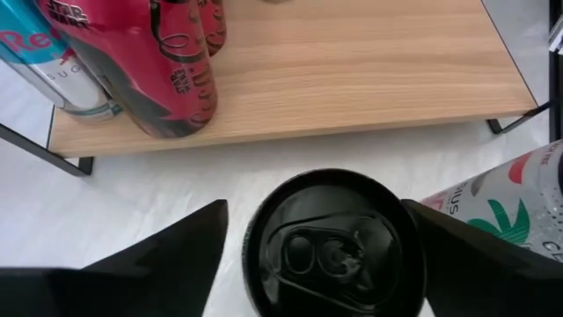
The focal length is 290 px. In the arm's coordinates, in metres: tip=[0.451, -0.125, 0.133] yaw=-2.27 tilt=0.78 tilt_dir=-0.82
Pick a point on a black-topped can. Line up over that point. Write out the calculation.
Black-topped can: at (333, 242)
Spot straight below the gripper: (310, 210)
Gap right in the picture ≈ 0.003 m
Gap up in the picture ≈ -0.014 m
Picture right, in the arm's axes = (cos(yaw), sin(yaw)) = (cos(-2.27), sin(-2.27)) = (-0.644, -0.765)
Picture up, in the arm's axes = (-sin(yaw), cos(yaw)) = (0.765, -0.644)
Move = gap right × picture right + gap up × picture up = 0.003 × (-0.644, -0.765) + (-0.014) × (0.765, -0.644) = (-0.013, 0.007) m
Target = tip + move = (0.451, -0.125) + (-0.013, 0.007) = (0.438, -0.118) m
Distance to move = √((-0.013)² + 0.007²) = 0.015 m
Lined up before the move (within 0.02 m)? 0.015 < 0.02, so yes
